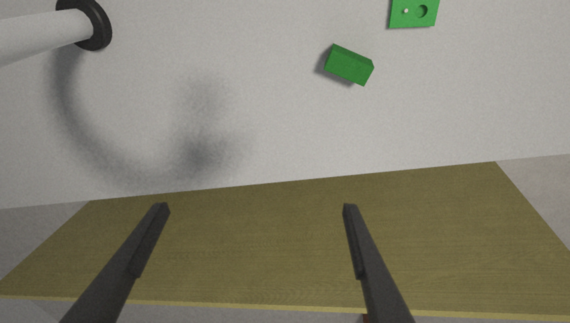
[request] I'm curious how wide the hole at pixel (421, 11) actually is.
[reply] ~1.6 centimetres
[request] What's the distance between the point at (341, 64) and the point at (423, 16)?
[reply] ~13.1 centimetres
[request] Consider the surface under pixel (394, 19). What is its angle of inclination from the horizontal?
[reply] ~0 deg
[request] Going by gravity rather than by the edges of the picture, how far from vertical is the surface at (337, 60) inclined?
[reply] ~90 deg
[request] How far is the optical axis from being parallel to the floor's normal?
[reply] ~36 deg
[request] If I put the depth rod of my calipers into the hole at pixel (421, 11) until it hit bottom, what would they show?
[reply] ~0.9 centimetres
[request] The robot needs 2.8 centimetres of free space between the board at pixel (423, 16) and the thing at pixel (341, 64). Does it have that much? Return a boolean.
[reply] true
